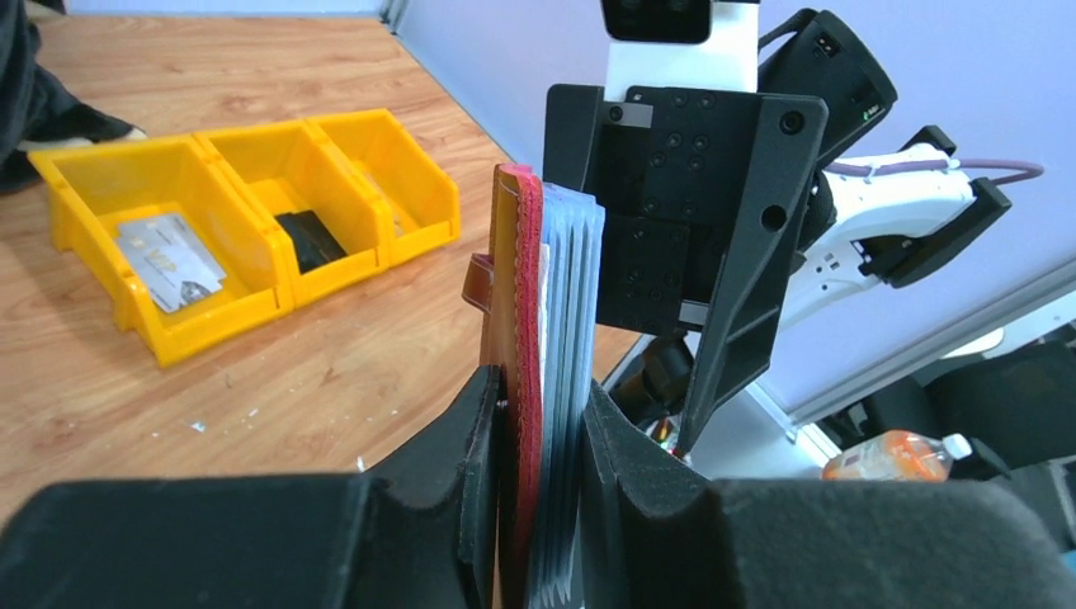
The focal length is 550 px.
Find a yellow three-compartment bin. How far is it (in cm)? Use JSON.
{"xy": [338, 165], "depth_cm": 57.4}
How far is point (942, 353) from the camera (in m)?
0.78
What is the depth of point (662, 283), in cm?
22.5
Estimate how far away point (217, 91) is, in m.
0.65
